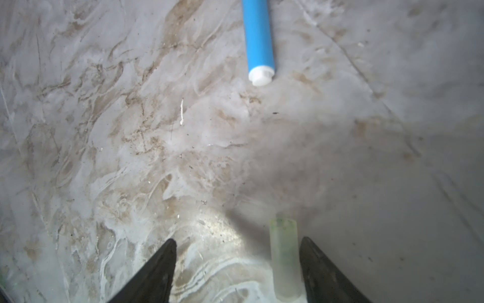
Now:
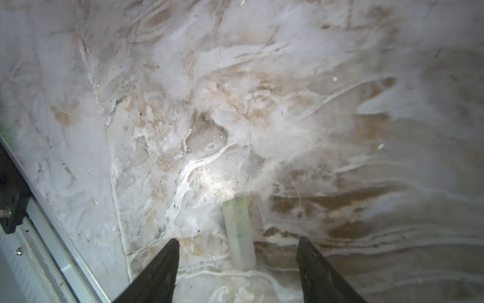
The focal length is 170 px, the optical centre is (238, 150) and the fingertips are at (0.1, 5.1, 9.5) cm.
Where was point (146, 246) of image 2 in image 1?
out of view
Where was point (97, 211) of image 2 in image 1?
out of view
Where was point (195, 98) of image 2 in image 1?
[95, 214]
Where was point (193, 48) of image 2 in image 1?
[87, 182]
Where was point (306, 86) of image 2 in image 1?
[139, 190]
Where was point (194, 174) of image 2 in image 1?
[106, 269]
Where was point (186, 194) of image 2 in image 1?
[105, 285]
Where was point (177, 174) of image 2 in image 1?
[98, 272]
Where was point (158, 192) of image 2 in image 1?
[91, 290]
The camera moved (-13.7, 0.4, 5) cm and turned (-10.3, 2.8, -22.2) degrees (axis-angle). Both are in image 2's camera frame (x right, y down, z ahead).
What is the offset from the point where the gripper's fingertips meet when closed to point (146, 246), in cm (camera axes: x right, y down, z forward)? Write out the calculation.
Match in image 1: out of view, so can't triangulate
Estimated depth ≈ 14.5 cm
Right of the camera ≈ -7.8 cm
Down from the camera ≈ 7.6 cm
From the fingertips = (right, down, depth) - fingertips = (-7.8, 7.6, 14.5) - (0.1, 5.1, 9.5) = (-7.9, 2.5, 5.0) cm
Is that point where the fingertips would close? no
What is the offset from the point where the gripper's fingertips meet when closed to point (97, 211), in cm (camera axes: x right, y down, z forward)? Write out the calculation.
Match in image 1: out of view, so can't triangulate
Estimated depth ≈ 16.9 cm
Right of the camera ≈ -14.1 cm
Down from the camera ≈ 5.7 cm
From the fingertips = (right, down, depth) - fingertips = (-14.1, 5.7, 16.9) - (0.1, 5.1, 9.5) = (-14.2, 0.6, 7.4) cm
Is that point where the fingertips would close? no
